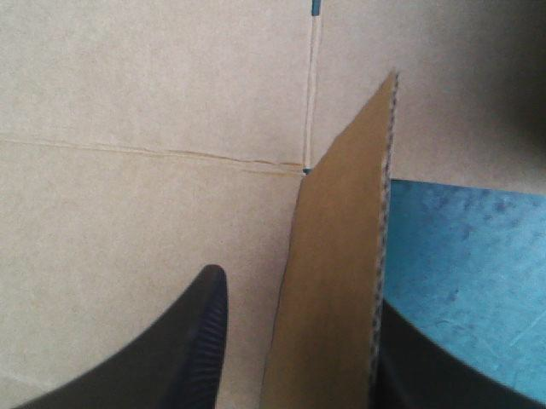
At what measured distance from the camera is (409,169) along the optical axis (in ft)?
0.528

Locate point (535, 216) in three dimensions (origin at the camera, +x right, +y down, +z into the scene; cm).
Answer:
(9.5, 1.2, 15.4)

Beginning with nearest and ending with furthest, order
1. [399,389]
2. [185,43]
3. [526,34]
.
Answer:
[399,389], [526,34], [185,43]

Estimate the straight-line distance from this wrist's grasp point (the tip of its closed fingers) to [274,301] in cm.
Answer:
5.4

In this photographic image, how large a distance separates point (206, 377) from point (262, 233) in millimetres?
86

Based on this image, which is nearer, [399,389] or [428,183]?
[399,389]

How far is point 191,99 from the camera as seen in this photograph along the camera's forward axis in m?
0.179

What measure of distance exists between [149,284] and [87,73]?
0.098m

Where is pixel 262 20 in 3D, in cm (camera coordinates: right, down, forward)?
(-0.4, -6.5, 16.8)

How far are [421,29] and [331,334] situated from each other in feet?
0.379

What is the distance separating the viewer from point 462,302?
0.163 metres

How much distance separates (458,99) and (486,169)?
28 mm

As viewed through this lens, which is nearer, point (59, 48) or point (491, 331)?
point (491, 331)

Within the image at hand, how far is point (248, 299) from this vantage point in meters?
0.176

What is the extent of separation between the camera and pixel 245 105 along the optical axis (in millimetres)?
174

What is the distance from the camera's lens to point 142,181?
0.609ft

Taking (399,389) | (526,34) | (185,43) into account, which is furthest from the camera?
(185,43)

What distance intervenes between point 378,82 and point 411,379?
11.8 centimetres

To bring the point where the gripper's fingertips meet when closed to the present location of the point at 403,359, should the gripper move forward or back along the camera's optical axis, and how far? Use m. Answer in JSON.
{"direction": "back", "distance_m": 0.048}

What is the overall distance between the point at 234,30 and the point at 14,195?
5.09 inches

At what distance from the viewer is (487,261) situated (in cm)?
15.9

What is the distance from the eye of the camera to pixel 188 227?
0.181 metres

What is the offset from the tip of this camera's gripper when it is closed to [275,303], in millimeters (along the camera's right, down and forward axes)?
(0, 17, 51)

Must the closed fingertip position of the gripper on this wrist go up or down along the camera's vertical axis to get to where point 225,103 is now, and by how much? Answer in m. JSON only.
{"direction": "up", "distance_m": 0.066}

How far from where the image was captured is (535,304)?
15.7 cm

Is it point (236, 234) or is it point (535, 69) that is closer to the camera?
point (535, 69)

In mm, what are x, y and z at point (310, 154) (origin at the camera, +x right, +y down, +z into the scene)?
(15, -12, 169)
